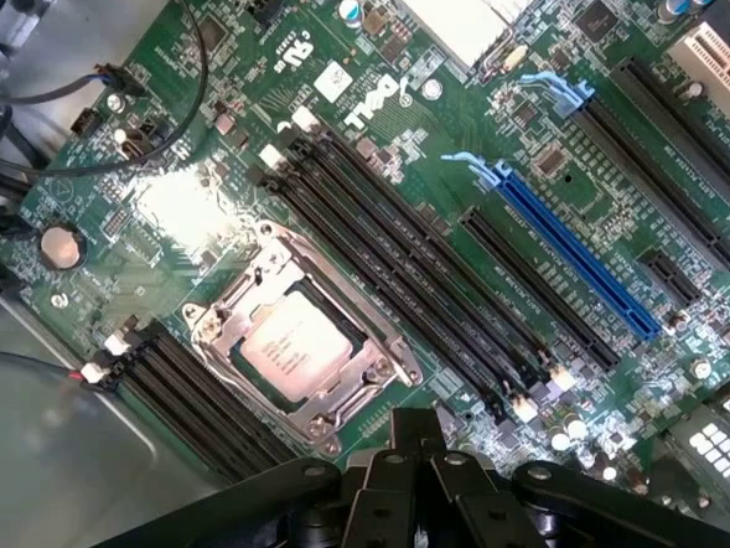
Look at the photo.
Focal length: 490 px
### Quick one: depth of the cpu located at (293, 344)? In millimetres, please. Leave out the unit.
222

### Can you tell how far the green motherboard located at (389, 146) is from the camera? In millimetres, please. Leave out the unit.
208

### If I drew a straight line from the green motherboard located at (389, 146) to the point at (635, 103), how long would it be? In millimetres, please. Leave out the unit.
98

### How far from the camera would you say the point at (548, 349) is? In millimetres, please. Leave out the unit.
210

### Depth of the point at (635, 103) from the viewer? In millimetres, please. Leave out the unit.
190

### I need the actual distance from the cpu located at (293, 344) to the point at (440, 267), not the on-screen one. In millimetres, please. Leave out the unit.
75

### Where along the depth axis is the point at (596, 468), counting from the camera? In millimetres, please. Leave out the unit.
216

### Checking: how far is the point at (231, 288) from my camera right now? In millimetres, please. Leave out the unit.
227

